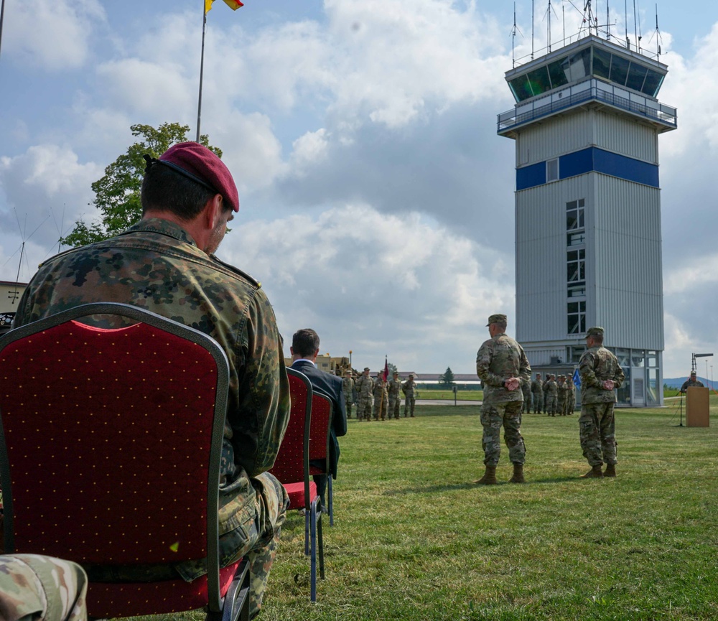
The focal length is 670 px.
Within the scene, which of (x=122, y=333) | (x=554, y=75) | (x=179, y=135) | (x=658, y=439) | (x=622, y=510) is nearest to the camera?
(x=122, y=333)

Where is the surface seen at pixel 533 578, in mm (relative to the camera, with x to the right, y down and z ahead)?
(1125, 1724, 4328)

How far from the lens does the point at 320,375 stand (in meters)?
5.54

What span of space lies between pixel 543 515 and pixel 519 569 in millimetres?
2036

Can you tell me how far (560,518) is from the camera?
20.6 ft

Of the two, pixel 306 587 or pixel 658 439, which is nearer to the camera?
pixel 306 587

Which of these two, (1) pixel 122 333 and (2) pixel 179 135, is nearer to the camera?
(1) pixel 122 333

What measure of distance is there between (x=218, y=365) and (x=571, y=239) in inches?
1683

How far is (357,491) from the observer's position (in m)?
8.10

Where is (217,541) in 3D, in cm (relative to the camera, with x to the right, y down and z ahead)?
(-38, 62, 180)

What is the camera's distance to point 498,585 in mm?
4168

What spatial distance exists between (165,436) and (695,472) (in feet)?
31.9

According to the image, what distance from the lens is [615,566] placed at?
181 inches

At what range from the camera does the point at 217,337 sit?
1.99 meters

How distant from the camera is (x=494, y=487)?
27.5ft

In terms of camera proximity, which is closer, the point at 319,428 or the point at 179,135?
the point at 319,428

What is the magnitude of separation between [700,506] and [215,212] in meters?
6.39

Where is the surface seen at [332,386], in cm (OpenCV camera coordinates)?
(-21, 62, 546)

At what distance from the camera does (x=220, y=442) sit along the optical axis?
5.77 feet

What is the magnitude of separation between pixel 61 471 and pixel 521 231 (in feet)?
148

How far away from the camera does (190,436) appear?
1.75 meters

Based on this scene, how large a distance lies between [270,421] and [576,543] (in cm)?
397

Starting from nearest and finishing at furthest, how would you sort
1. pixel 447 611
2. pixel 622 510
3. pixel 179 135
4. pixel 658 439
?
pixel 447 611
pixel 622 510
pixel 658 439
pixel 179 135
